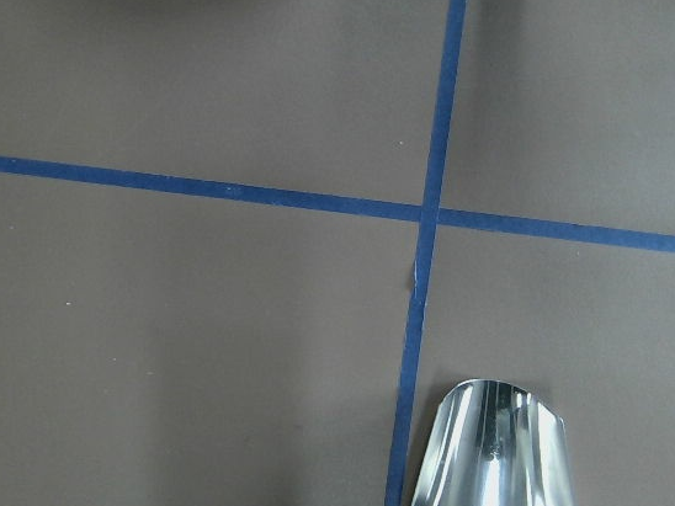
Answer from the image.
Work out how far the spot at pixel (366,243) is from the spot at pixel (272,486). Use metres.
The distance is about 0.16 metres.

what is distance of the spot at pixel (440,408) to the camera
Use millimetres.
About 328 millimetres.

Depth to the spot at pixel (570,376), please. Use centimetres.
The depth is 34 centimetres.

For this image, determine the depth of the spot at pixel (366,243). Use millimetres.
The camera is 344 millimetres from the spot at pixel (366,243).

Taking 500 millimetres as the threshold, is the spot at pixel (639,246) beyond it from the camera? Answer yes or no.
No.

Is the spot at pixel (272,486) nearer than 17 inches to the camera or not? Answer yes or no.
Yes.

